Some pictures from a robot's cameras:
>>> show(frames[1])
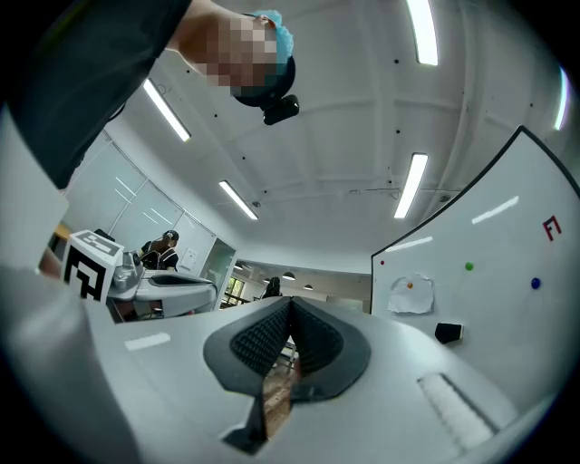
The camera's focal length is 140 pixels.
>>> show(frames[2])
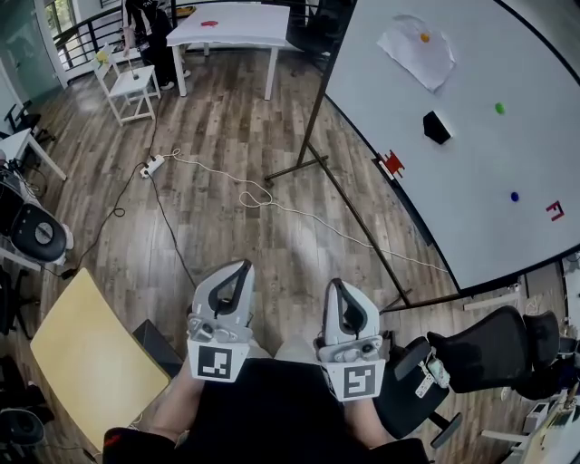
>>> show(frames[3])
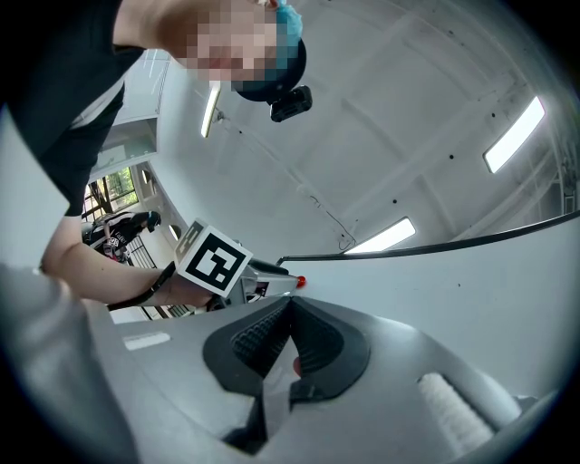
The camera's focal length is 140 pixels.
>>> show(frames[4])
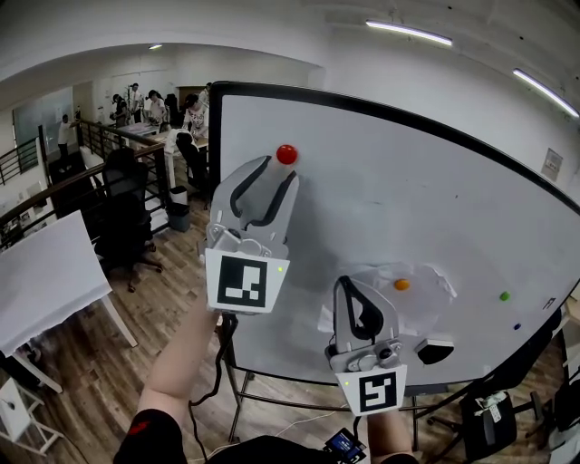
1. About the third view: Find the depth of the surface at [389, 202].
184 cm
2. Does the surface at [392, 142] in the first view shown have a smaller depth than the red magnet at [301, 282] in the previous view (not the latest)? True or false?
false
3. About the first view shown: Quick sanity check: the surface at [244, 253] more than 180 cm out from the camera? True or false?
true
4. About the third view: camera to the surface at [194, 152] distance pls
295 cm
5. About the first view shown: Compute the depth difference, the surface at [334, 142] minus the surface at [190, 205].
-77 cm
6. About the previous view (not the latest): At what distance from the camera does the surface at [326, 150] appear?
205 cm
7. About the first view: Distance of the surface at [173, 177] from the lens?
258 cm
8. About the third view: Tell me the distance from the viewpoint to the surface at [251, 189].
314 cm
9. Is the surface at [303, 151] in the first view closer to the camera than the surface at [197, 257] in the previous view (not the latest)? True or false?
false
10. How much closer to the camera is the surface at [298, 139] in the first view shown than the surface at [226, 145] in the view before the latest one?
43 cm
